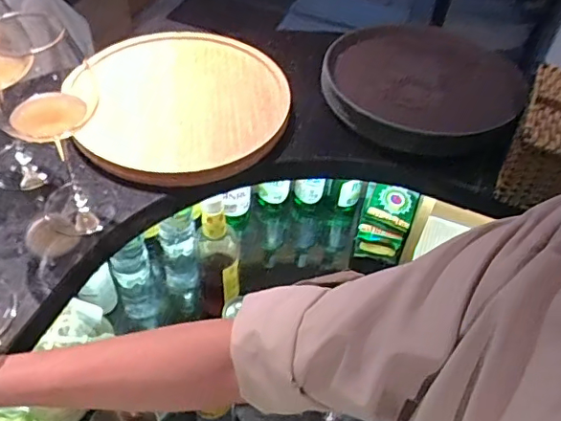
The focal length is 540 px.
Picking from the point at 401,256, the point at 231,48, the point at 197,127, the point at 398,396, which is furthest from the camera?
the point at 401,256

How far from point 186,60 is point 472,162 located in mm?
396

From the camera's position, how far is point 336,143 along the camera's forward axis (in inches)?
26.45

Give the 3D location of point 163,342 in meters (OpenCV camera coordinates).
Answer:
(-0.097, 0.109, 0.450)

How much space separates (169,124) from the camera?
25.53 inches

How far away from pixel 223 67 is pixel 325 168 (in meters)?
0.201

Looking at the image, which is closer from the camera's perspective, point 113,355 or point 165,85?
point 113,355

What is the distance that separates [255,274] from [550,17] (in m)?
1.418

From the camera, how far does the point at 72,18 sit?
5.668 ft

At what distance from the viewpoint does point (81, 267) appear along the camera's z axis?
56.4 cm

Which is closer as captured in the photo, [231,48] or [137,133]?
[137,133]

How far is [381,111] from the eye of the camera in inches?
27.74

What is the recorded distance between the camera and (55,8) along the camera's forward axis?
5.558ft

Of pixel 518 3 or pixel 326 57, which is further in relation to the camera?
pixel 518 3

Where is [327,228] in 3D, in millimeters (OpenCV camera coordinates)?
(91, 34, 1043)

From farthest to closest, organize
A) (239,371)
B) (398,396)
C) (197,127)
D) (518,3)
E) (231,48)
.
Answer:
(518,3) > (231,48) > (197,127) > (239,371) > (398,396)

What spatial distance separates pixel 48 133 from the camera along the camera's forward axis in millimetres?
497

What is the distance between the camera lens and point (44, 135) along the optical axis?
49.6cm

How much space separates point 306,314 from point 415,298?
0.298 ft

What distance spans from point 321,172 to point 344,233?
37.9 cm

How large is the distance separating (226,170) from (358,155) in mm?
165

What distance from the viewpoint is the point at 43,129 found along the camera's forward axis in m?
0.494

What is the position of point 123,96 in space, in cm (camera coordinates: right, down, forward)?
(-19.0, -13.9, 65.8)
